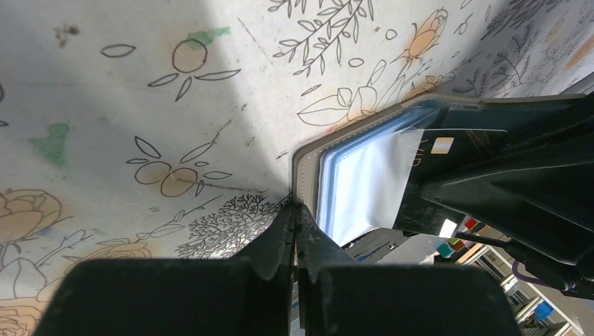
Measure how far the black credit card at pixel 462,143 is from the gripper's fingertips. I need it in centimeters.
9.1
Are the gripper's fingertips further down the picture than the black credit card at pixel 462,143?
yes
